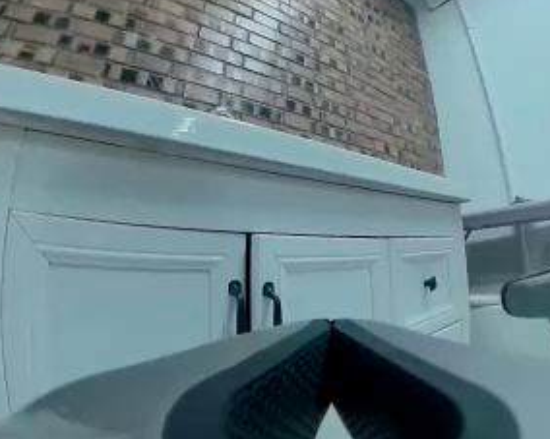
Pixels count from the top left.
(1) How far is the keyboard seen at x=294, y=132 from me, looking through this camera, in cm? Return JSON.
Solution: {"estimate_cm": null}
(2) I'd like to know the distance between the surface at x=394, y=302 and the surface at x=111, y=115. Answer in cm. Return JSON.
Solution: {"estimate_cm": 55.9}
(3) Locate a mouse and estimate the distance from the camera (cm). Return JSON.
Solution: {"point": null, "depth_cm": null}
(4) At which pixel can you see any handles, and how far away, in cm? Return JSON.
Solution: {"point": [235, 302], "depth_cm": 39.0}
